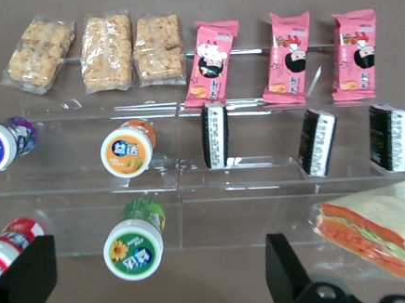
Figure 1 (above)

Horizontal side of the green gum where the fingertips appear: right
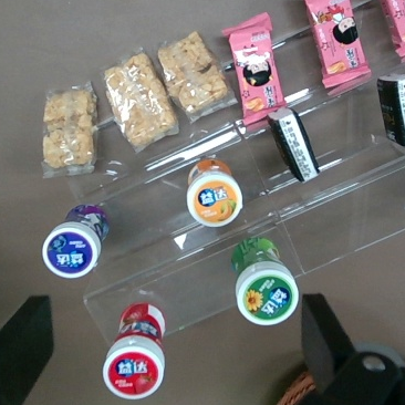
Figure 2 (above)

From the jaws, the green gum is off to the right as seen in the photo.
